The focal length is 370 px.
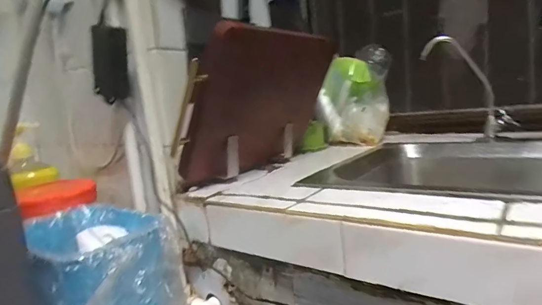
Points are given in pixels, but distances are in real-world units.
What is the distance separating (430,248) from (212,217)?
0.997ft

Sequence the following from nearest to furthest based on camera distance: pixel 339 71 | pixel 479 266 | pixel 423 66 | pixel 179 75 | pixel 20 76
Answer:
pixel 479 266, pixel 20 76, pixel 179 75, pixel 339 71, pixel 423 66

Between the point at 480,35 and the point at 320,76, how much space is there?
0.435 meters

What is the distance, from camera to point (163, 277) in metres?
0.476

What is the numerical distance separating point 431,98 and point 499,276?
2.609 ft

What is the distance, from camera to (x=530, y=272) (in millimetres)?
301

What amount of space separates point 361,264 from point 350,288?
0.062m

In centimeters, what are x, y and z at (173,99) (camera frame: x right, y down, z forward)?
(-15.4, -8.3, 57.8)

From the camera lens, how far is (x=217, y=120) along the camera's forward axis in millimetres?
547

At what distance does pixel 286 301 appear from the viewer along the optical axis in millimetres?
493

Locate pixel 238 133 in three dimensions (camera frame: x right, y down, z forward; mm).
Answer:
(-54, -30, 600)

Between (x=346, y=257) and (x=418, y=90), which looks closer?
(x=346, y=257)

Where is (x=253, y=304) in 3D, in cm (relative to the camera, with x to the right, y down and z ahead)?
(-2.5, 21.6, 51.9)

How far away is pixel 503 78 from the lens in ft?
2.791

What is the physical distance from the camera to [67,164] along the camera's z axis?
2.434 ft

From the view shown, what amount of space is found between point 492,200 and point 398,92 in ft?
2.355

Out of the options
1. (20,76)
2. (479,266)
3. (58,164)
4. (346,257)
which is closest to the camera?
(479,266)

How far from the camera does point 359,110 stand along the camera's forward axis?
0.830 metres

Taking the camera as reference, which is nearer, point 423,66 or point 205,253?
point 205,253

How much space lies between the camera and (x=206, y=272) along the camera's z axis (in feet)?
1.875

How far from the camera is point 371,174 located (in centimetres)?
76.9

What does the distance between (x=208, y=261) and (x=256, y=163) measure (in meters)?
0.206

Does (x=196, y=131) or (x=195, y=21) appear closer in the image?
(x=196, y=131)
